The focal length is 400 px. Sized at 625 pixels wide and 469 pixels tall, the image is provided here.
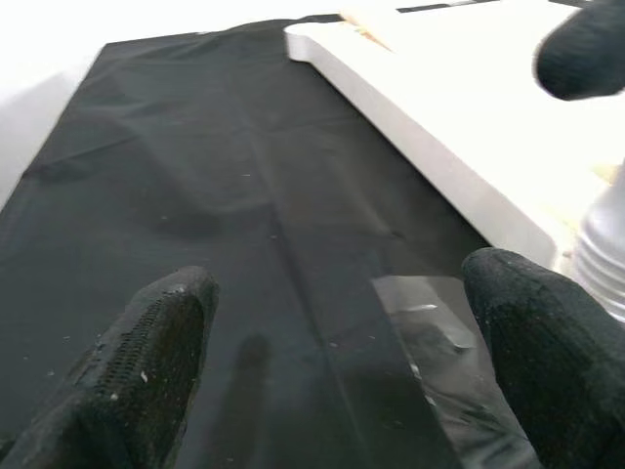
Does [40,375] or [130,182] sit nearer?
[40,375]

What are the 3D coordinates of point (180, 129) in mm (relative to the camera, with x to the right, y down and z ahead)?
(-105, -81, 306)

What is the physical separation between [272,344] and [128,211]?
0.13m

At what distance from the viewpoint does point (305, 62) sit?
420 mm

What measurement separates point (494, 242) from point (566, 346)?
0.436 feet

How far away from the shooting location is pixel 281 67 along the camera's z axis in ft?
1.34

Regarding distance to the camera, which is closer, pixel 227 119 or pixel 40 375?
pixel 40 375

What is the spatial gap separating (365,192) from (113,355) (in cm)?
18.6

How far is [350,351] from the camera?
15.6 centimetres

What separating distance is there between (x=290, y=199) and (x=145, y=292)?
5.98 inches

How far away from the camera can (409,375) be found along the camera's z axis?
14.7 centimetres

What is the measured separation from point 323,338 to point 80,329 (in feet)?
0.34

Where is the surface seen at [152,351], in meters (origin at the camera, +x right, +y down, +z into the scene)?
(-0.028, 0.020, 0.067)

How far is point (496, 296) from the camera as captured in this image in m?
0.08

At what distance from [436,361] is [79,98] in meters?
0.39

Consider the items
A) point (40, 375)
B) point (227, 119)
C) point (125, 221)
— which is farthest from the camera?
point (227, 119)

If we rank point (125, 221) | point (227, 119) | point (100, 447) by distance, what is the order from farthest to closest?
point (227, 119) > point (125, 221) > point (100, 447)

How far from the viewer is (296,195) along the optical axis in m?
0.23

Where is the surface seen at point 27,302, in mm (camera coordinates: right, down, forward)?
(-130, 31, 177)

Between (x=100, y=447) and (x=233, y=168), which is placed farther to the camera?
(x=233, y=168)

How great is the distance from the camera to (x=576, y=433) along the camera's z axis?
0.200 feet

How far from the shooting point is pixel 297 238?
0.677 ft

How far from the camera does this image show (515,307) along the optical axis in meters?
0.08
